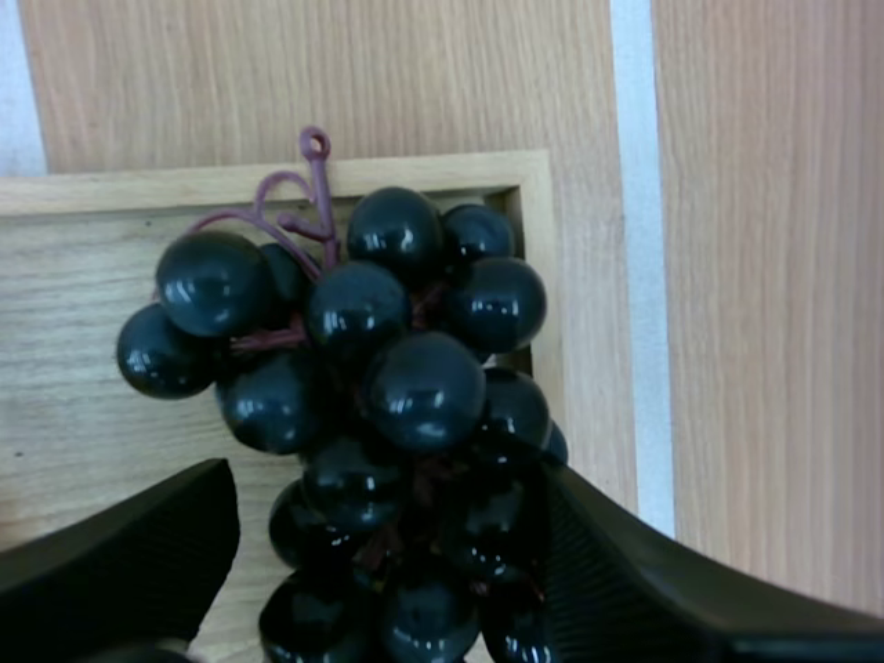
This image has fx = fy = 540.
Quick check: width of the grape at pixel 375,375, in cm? Approximately 2.1 cm.
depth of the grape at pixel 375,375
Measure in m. Approximately 0.090 m.
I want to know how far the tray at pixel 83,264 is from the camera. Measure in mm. Approximately 130 mm.
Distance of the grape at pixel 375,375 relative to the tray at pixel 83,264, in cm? Approximately 9.0 cm.
